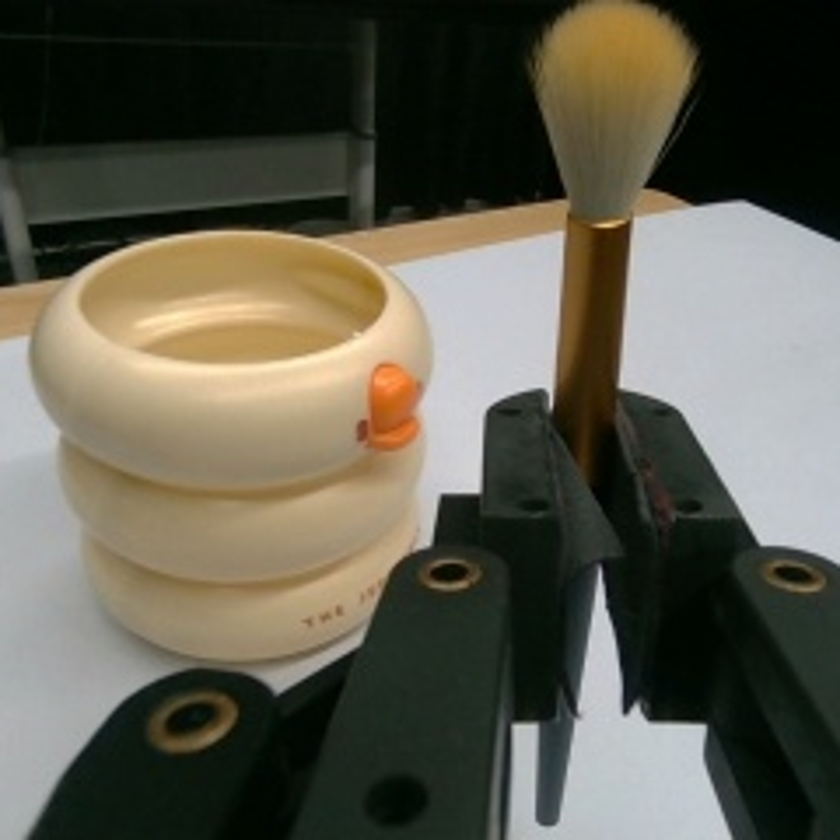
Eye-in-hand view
The span of the holder from edge to edge is 4 inches.
Of the holder and the makeup brush, the more distant from the viewpoint is the holder.
